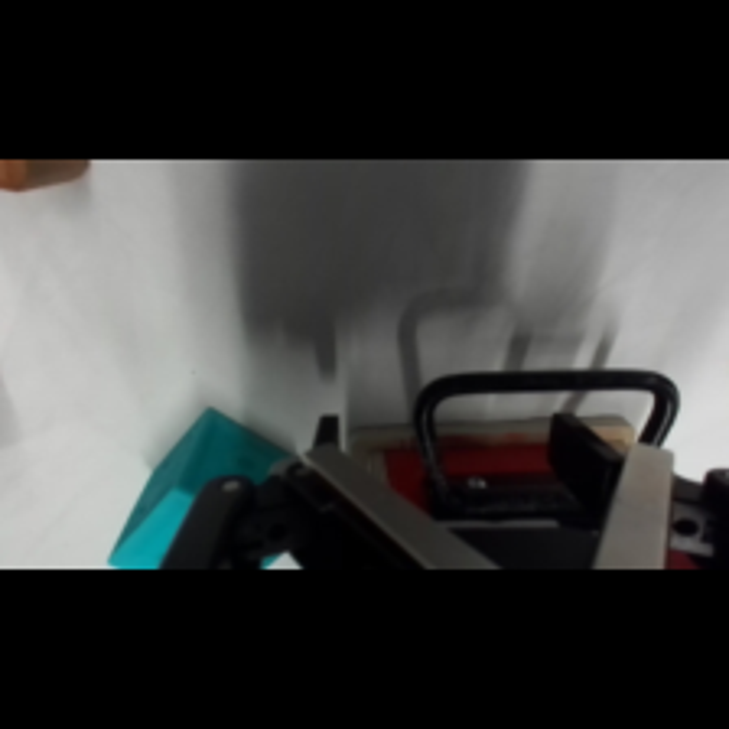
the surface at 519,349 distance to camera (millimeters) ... 194
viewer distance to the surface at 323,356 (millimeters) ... 187
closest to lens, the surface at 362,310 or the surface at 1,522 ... surface at 362,310
